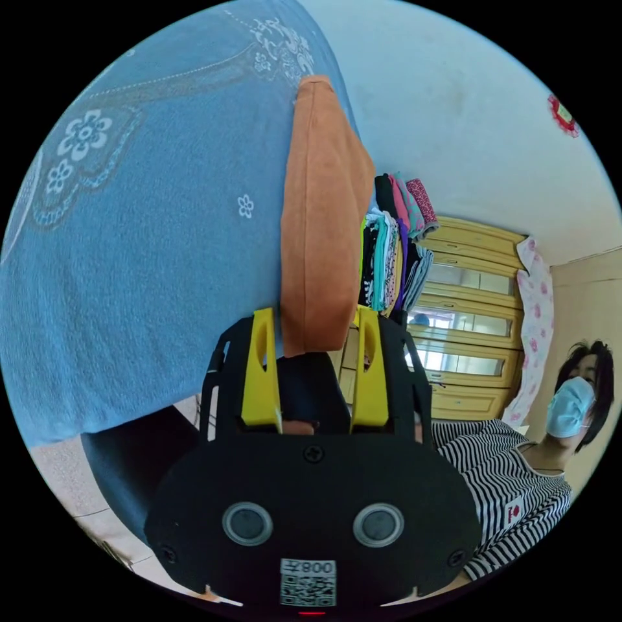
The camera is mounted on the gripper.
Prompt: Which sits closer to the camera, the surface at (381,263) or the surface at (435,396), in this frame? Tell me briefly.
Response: The surface at (381,263) is nearer.

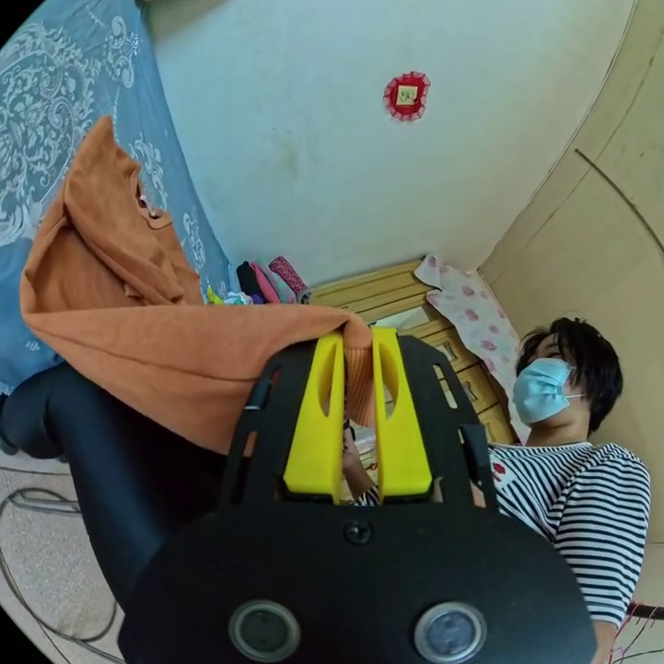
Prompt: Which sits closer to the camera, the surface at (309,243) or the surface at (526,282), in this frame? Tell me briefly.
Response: The surface at (309,243) is nearer.

